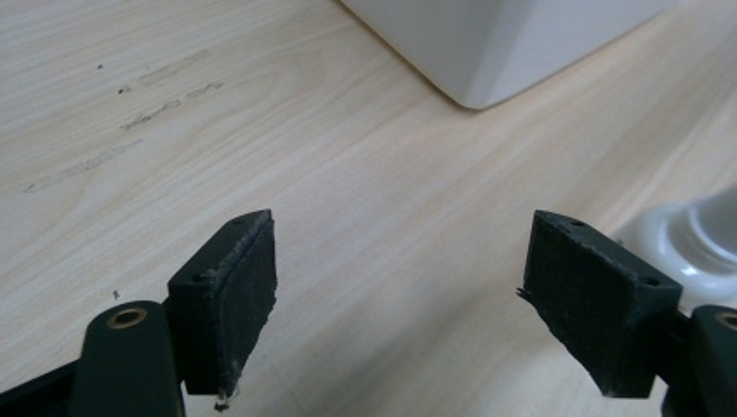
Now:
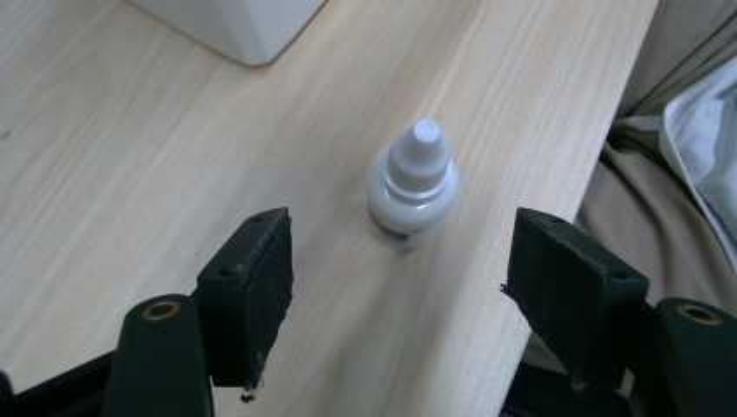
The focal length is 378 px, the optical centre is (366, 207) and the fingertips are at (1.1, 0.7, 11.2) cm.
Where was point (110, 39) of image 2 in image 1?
[337, 45]
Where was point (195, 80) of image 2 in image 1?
[402, 101]
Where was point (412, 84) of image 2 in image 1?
[615, 176]
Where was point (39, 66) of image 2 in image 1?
[269, 45]
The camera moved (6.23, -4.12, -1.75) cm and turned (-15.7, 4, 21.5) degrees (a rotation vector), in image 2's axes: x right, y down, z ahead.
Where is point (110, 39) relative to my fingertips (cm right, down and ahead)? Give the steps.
Match in image 1: (337, 45)
Lens distortion: small
With the camera's turn undone = (337, 45) rotated by (15.7, -4, -21.5) degrees = (213, -65)
Shift in y = -65 - 39 = -104 px
Pixels from centre = -65 - 207 = -272 px
Depth = (focal length · move down - pixels from centre · move ahead) / shift = (378 · (-4.12) - (-272) · (-1.75)) / (-104) = (-1557.36 - 476) / (-104) = -2033.36 / (-104) = 19.6 cm
Right of the camera ≈ -13.5 cm
Down from the camera ≈ -8.9 cm
Offset = (right, down, depth) - fingertips = (-13.5, -8.9, 19.6) - (1.1, 0.7, 11.2) = (-14.6, -9.6, 8.4) cm
Would closing now pinch that exact spot? no
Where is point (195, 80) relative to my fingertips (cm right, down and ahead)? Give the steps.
Match in image 1: (402, 101)
Lens distortion: small
With the camera's turn undone = (402, 101) rotated by (15.7, -4, -21.5) degrees = (311, -23)
Shift in x = 311 - 195 = 116 px
Pixels from centre = 311 - 366 = -55 px
Depth = (focal length · move right - pixels from centre · move ahead) / shift = (378 · 6.23 - (-55) · (-1.75)) / 116 = (2354.94 - 96.25) / 116 = 2258.69 / 116 = 19.5 cm
Right of the camera = (x - centre x) · depth / focal length = (195 - 366) · 19.5 / 378 = -8.8 cm
Down from the camera = (y - centre y) · depth / focal length = (80 - 207) · 19.5 / 378 = -6.6 cm
Offset = (right, down, depth) - fingertips = (-8.8, -6.6, 19.5) - (1.1, 0.7, 11.2) = (-9.9, -7.3, 8.3) cm
Would closing now pinch that exact spot? no
